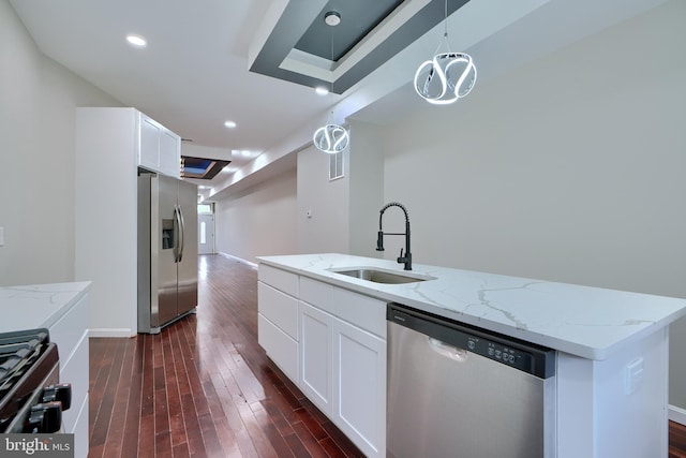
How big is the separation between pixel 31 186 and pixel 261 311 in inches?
90.4

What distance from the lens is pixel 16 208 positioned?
2.41m

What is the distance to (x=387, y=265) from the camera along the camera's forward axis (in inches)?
87.1

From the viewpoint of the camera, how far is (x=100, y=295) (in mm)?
3219

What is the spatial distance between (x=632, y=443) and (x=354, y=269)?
59.2 inches

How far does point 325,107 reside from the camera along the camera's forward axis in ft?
14.0

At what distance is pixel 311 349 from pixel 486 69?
8.85 feet

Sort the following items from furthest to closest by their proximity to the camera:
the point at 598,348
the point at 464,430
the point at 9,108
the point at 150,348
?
the point at 150,348, the point at 9,108, the point at 464,430, the point at 598,348

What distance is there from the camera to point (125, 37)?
2693 mm

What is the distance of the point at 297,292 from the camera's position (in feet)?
6.77

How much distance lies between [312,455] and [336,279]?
92 centimetres

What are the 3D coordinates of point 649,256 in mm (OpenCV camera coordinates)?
(2003, 182, 1974)

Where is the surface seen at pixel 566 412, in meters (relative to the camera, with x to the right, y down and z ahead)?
(0.59, 0.48, 0.80)

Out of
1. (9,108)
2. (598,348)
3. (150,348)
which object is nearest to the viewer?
(598,348)

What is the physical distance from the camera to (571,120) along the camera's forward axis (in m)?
2.34

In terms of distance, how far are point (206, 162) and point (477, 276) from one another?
7693 millimetres

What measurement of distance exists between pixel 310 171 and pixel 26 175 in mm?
3284

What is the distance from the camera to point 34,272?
2693mm

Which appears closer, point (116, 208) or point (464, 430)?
point (464, 430)

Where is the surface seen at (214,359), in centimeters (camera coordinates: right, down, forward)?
(-116, 118, 272)

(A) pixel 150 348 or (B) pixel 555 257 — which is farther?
(A) pixel 150 348

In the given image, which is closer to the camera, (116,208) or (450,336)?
(450,336)

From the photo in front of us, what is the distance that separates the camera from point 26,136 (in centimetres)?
253
